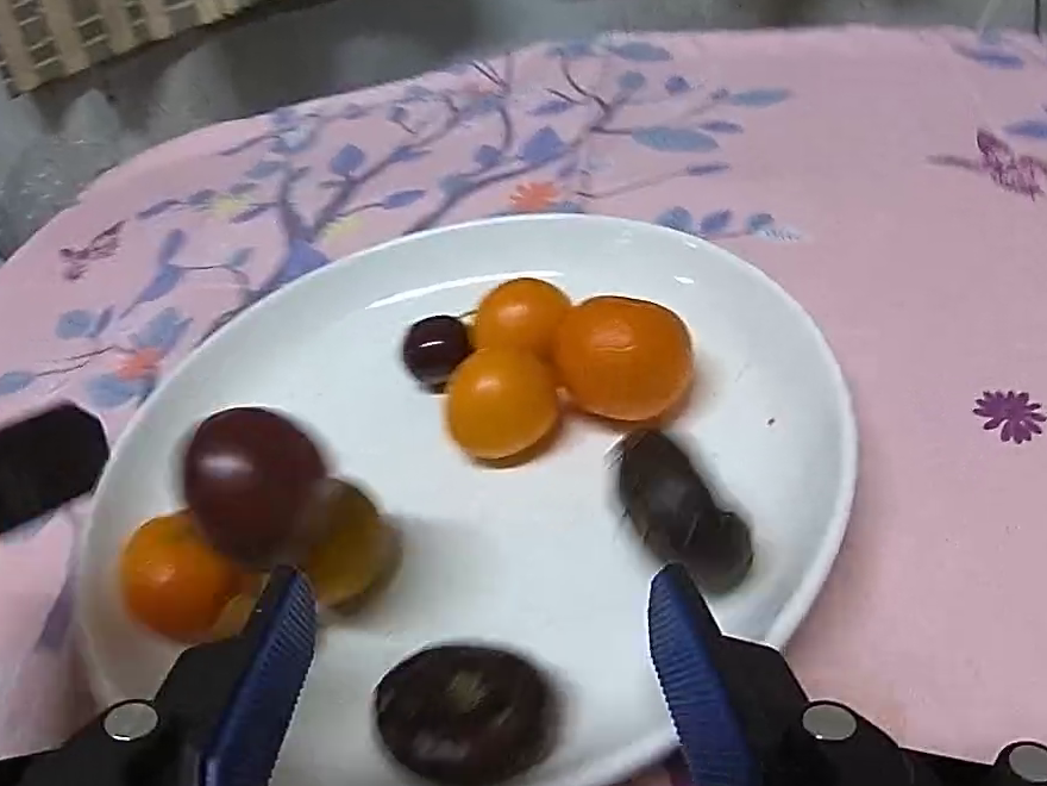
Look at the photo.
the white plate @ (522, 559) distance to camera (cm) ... 21.6
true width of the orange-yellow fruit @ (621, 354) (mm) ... 44
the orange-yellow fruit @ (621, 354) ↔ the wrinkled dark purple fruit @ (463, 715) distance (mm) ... 119
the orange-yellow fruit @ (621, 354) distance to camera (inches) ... 8.7
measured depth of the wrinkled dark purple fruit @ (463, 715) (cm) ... 15.2
